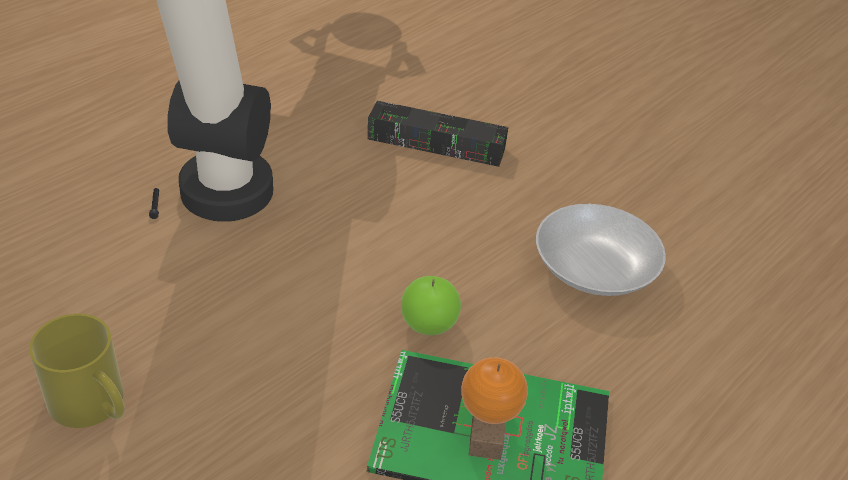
**Question:** Q: distance between the bowl located at (600, 249) and the mug located at (85, 384)?
**Answer:** Around 26.4 in

**Question:** Q: distance between the book located at (443, 425) and the box located at (437, 133)?
**Answer:** Around 19.7 in

**Question:** Q: distance between the point at (38, 281) and the point at (511, 427)?
**Answer:** Around 23.7 in

**Question:** Q: distance between the point at (248, 155) and the point at (435, 313)?
**Answer:** Around 12.6 in

**Question:** Q: distance between the point at (308, 94) and the point at (658, 412)?
**Answer:** Around 29.5 in

